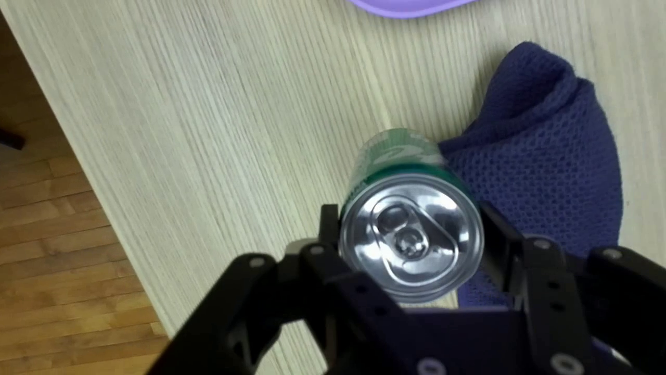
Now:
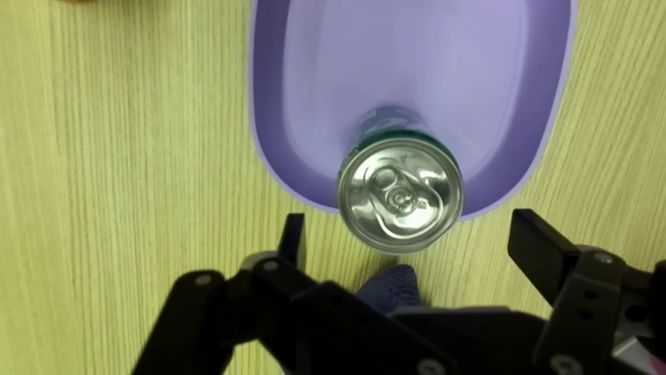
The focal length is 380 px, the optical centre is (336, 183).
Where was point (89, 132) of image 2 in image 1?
[181, 67]
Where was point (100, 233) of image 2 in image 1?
[224, 162]
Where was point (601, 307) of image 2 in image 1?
on the gripper
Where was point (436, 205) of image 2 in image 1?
moved
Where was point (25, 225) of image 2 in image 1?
[160, 184]
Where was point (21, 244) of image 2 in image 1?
[163, 204]
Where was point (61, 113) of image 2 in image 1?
[152, 61]
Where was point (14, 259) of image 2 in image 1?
[162, 222]
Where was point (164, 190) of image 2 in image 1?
[263, 92]
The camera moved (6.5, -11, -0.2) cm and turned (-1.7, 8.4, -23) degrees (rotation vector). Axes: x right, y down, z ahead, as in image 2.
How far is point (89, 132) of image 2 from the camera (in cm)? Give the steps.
Match in image 1: (181, 67)
Lens distortion: small
With the camera's turn undone = (181, 67) rotated by (1.7, -8.4, 23) degrees = (177, -20)
Shift in y = -20 - 132 = -152 px
Pixels from centre = -20 - 183 = -203 px
Depth = (focal length * move down - pixels from centre * move ahead) / shift = (380 * (-11) - (-203) * (-0.2)) / (-152) = (-4180 - 40.6) / (-152) = -4220.6 / (-152) = 27.8 cm
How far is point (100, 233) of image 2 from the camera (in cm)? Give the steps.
Match in image 1: (224, 162)
Lens distortion: small
With the camera's turn undone = (224, 162) rotated by (1.7, -8.4, 23) degrees = (182, 93)
Shift in y = 93 - 233 = -140 px
Pixels from centre = 93 - 183 = -90 px
Depth = (focal length * move down - pixels from centre * move ahead) / shift = (380 * (-11) - (-90) * (-0.2)) / (-140) = (-4180 - 18) / (-140) = -4198 / (-140) = 30.0 cm
